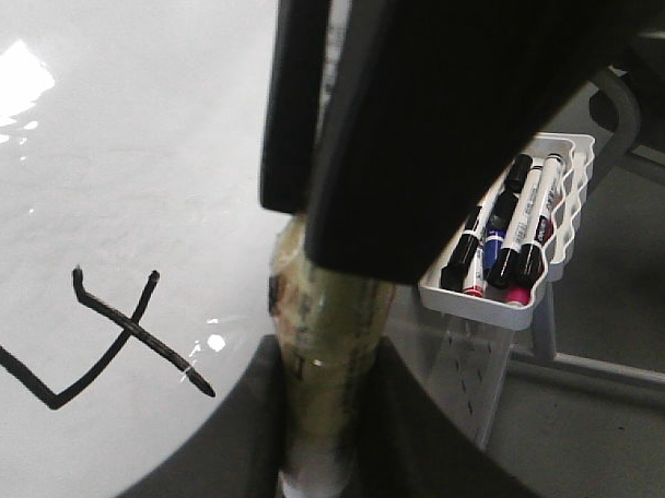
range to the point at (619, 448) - 100.9 cm
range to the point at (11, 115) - 19.9 cm
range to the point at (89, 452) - 17.3 cm
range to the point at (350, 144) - 7.4 cm
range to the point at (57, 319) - 18.2 cm
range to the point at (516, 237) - 42.4 cm
